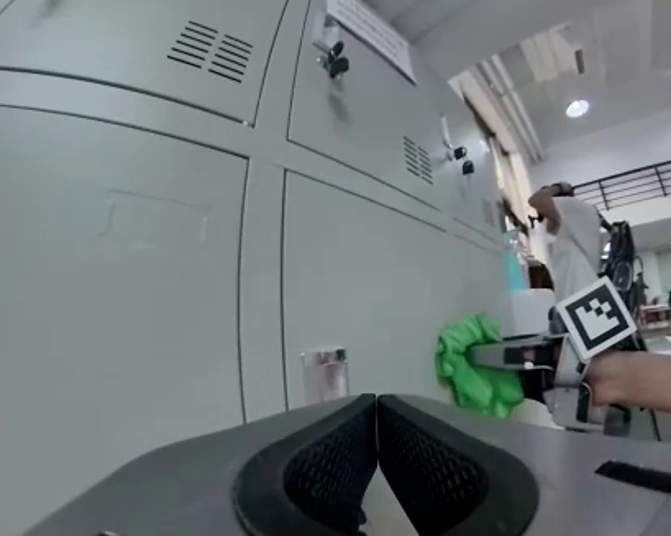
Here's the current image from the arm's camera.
In the comparison between the handle seen at (324,371) and the bright green cloth seen at (478,390), the closer to the camera is the handle.
The bright green cloth seen at (478,390) and the handle seen at (324,371) are 21.6 centimeters apart.
Straight-line distance, point (145,290) to point (547,92): 586.9 centimeters.
Looking through the camera, point (274,87) is about 20.7 centimeters away.
